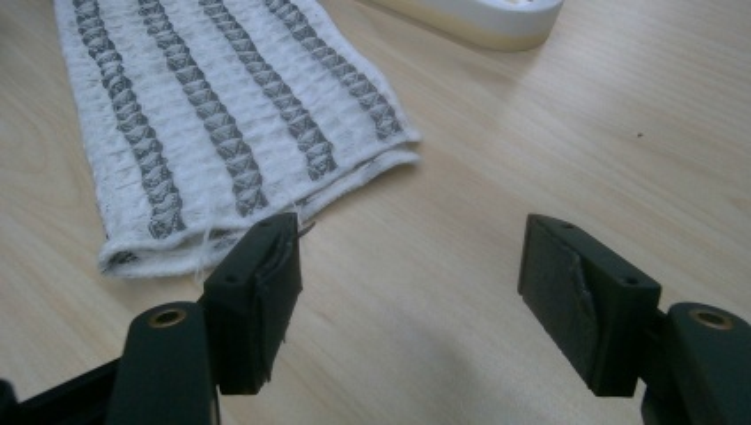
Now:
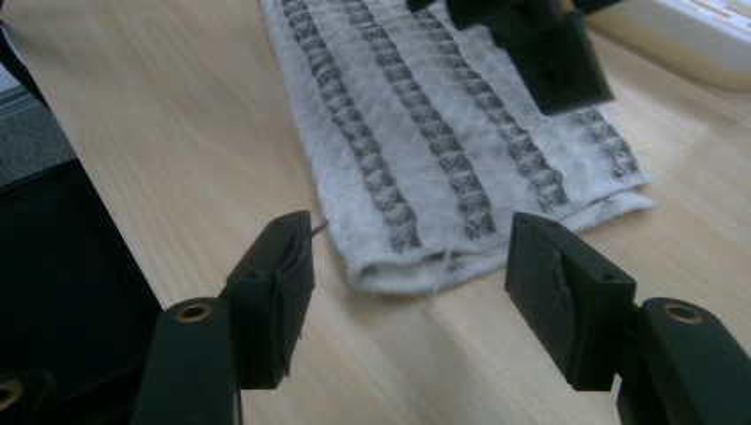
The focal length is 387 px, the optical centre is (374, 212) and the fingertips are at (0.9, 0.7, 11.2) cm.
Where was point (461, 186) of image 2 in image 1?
[240, 170]
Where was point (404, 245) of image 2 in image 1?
[171, 231]
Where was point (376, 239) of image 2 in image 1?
[132, 229]
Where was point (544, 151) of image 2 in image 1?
[322, 126]
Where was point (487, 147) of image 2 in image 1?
[269, 131]
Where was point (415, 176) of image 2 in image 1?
[194, 167]
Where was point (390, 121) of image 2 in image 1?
[176, 120]
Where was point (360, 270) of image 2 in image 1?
[106, 258]
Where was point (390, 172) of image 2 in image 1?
[169, 167]
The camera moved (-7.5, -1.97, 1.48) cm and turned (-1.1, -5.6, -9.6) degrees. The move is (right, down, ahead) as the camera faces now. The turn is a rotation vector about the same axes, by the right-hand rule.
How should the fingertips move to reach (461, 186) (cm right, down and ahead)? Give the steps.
Same point in image 1: (240, 170)
Lens distortion: small
Corrected for the turn = (240, 170) rotated by (1.1, 5.6, 9.6) degrees = (290, 146)
Shift in x = 290 - 461 = -171 px
Pixels from centre = 290 - 374 = -84 px
Depth = (focal length × move right - pixels from centre × move ahead) / shift = (387 × (-7.5) - (-84) × 1.48) / (-171) = (-2902.5 - (-124.32)) / (-171) = -2778.18 / (-171) = 16.2 cm
Right of the camera = (x - centre x) × depth / focal length = (461 - 374) × 16.2 / 387 = 3.6 cm
Down from the camera = (y - centre y) × depth / focal length = (186 - 212) × 16.2 / 387 = -1.1 cm
From the fingertips = (right, down, depth) - fingertips = (3.6, -1.1, 16.2) - (0.9, 0.7, 11.2) = (2.7, -1.8, 5.0) cm
Would the fingertips close on that exact spot? no
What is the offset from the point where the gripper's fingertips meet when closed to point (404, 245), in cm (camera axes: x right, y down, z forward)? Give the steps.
Same point in image 1: (171, 231)
Lens distortion: small
Corrected for the turn = (171, 231) rotated by (1.1, 5.6, 9.6) degrees = (217, 193)
Shift in x = 217 - 404 = -187 px
Pixels from centre = 217 - 374 = -157 px
Depth = (focal length × move right - pixels from centre × move ahead) / shift = (387 × (-7.5) - (-157) × 1.48) / (-187) = (-2902.5 - (-232.36)) / (-187) = -2670.14 / (-187) = 14.3 cm
Right of the camera = (x - centre x) × depth / focal length = (404 - 374) × 14.3 / 387 = 1.1 cm
Down from the camera = (y - centre y) × depth / focal length = (245 - 212) × 14.3 / 387 = 1.2 cm
From the fingertips = (right, down, depth) - fingertips = (1.1, 1.2, 14.3) - (0.9, 0.7, 11.2) = (0.2, 0.5, 3.1) cm
Would the fingertips close on that exact spot? no
